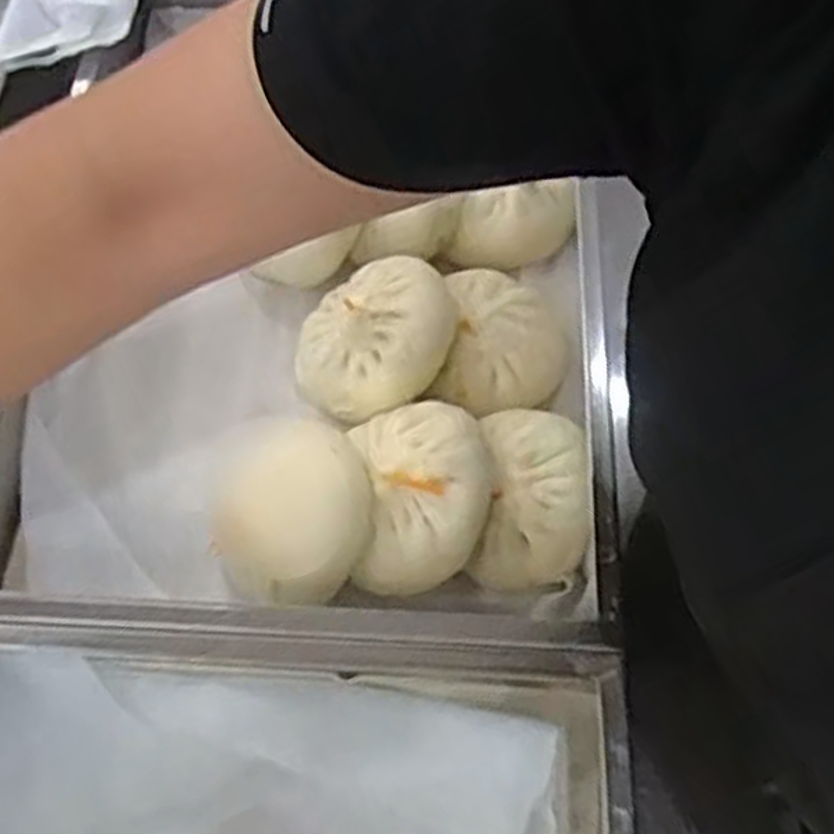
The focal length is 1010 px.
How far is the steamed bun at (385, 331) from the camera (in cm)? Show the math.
Endpoints: (371, 261), (370, 419)
Real span ≈ 8.2 cm
Apparent span = √((371 - 370)² + (419 - 261)²) = 158 px
Distance = focal length · real span / apparent span = 1010 · 8.2 / 158 = 52.4 cm
